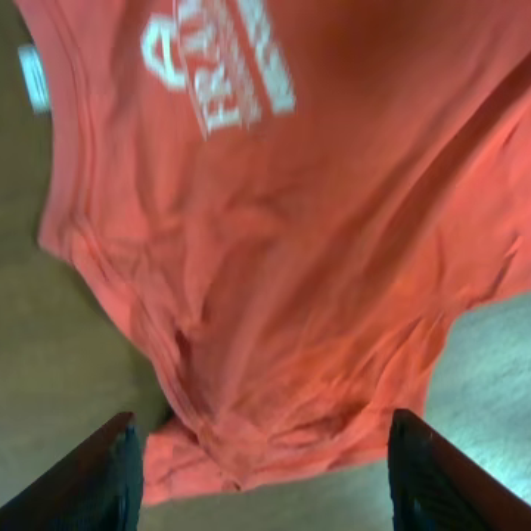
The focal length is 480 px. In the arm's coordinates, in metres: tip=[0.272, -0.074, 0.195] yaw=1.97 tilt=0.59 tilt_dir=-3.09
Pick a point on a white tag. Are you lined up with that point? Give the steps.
White tag: pixel (33, 68)
Going straight down, the gripper lands at: (194, 353)
Error right in the picture ≈ -0.101 m
Error up in the picture ≈ 0.169 m
Picture right, in the arm's axes = (cos(yaw), sin(yaw)) = (cos(1.97), sin(1.97)) = (-0.389, 0.921)
Picture up, in the arm's axes = (-sin(yaw), cos(yaw)) = (-0.921, -0.389)
Move = error right × picture right + error up × picture up = -0.101 × (-0.389, 0.921) + 0.169 × (-0.921, -0.389) = (-0.116, -0.159) m
Goal = tip + move = (0.272, -0.074) + (-0.116, -0.159) = (0.156, -0.233) m
Distance to move = √((-0.116)² + (-0.159)²) = 0.197 m
Lined up (within 0.02 m)? 0.197 ≥ 0.02, so no
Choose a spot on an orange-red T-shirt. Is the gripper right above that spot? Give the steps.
Orange-red T-shirt: pixel (347, 164)
Going straight down, the gripper lands at: (194, 353)
Error right in the picture ≈ 0.101 m
Error up in the picture ≈ 0.127 m
Picture right, in the arm's axes = (cos(yaw), sin(yaw)) = (cos(1.97), sin(1.97)) = (-0.389, 0.921)
Picture up, in the arm's axes = (-sin(yaw), cos(yaw)) = (-0.921, -0.389)
Move = error right × picture right + error up × picture up = 0.101 × (-0.389, 0.921) + 0.127 × (-0.921, -0.389) = (-0.156, 0.044) m
Goal = tip + move = (0.272, -0.074) + (-0.156, 0.044) = (0.116, -0.030) m
Distance to move = √((-0.156)² + 0.044²) = 0.162 m
Lined up (within 0.02 m)? 0.162 ≥ 0.02, so no
